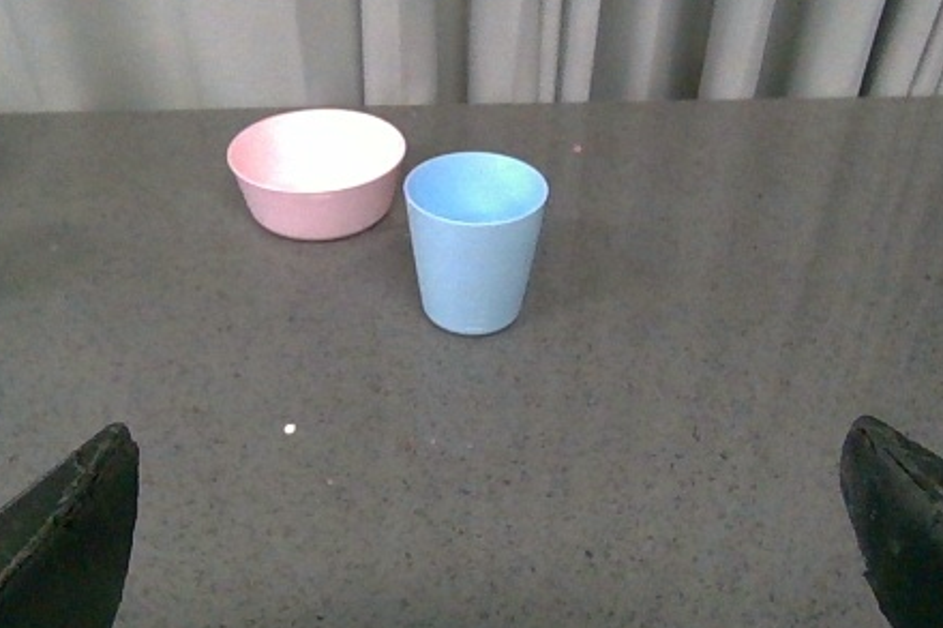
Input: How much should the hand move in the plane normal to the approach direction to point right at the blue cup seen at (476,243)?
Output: 0.021 m to the right and 0.143 m down
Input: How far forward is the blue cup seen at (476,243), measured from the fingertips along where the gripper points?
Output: 0.301 m
